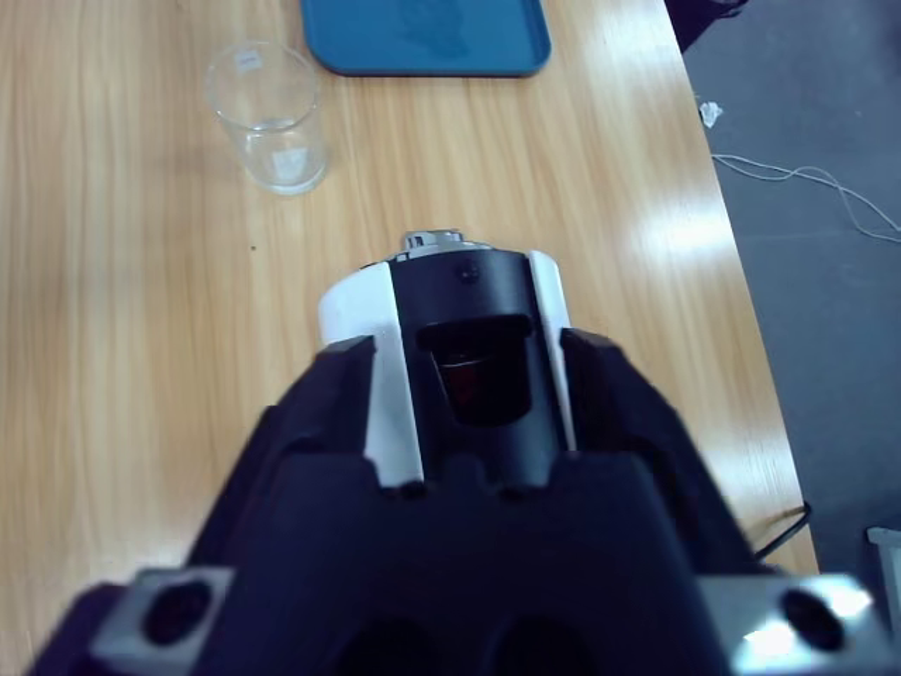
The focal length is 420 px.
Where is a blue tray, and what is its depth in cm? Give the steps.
Pixel: (476, 38)
Endpoints: (307, 38), (549, 38)
Size in pixels = 549 − 307 = 242 px
Real size ≈ 23.4 cm
Distance from the camera = focal length × real size / size in pixels = 420 × 23.4 / 242 = 40.6 cm
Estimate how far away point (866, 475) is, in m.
1.33
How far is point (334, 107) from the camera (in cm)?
37.1
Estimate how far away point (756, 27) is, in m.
1.58
